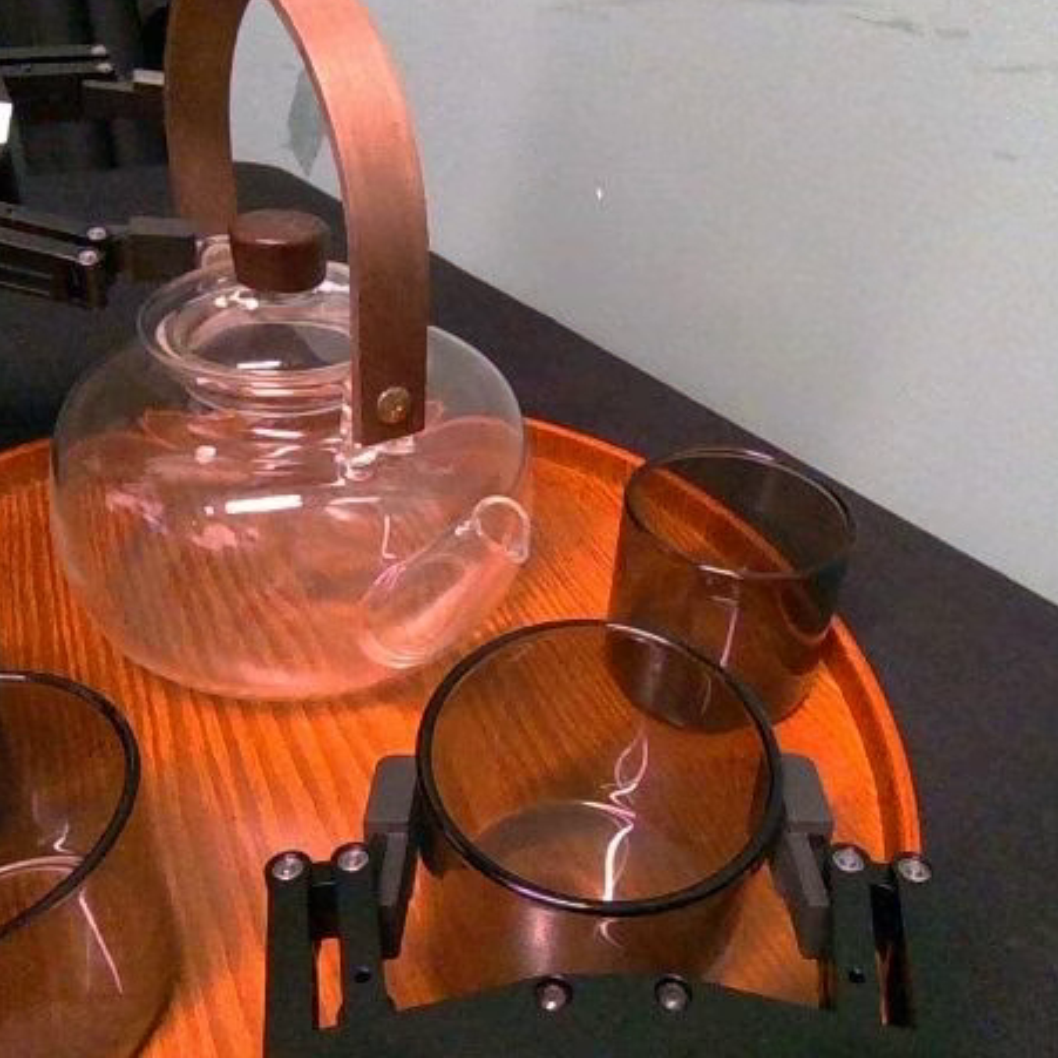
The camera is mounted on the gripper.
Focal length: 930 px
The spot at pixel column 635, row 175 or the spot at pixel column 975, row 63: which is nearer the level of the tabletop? spot at pixel column 635, row 175
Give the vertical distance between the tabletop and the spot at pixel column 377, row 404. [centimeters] 10.0
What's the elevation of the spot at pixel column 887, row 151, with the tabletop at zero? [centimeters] 13.4
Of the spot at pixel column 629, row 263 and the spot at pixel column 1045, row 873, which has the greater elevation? spot at pixel column 629, row 263
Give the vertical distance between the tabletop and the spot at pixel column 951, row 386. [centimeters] 5.7
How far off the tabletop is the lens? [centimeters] 20.3
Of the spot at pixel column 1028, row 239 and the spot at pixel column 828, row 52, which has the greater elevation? spot at pixel column 828, row 52
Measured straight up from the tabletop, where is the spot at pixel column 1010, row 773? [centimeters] 0.0
